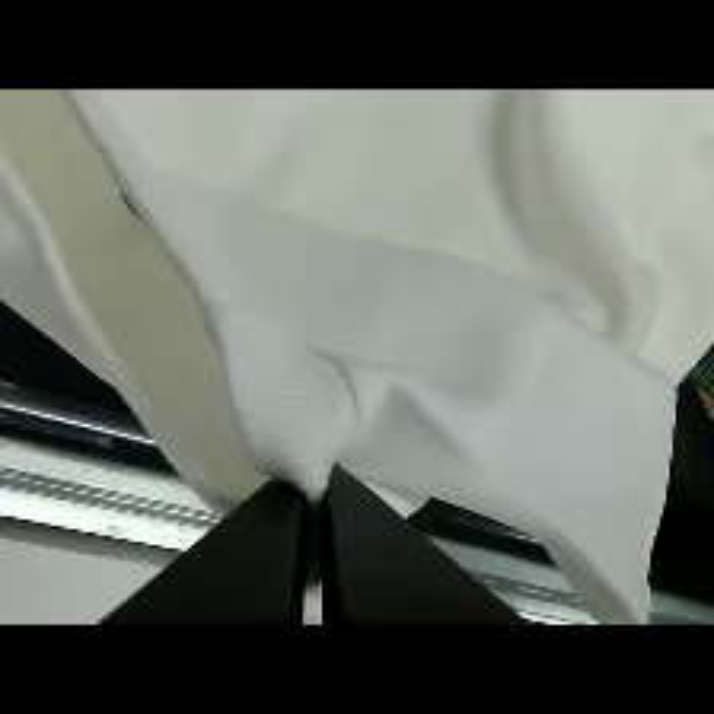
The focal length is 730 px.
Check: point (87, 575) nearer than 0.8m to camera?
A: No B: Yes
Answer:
B
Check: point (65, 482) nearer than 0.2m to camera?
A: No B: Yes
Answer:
A
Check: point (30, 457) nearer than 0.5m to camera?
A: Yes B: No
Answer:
A
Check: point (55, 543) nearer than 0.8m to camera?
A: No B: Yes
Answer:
B
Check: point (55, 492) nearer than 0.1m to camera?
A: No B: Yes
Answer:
A
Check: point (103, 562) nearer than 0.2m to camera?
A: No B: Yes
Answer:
A
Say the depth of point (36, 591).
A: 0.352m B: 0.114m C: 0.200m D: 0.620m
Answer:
A
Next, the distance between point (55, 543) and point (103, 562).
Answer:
0.025m.
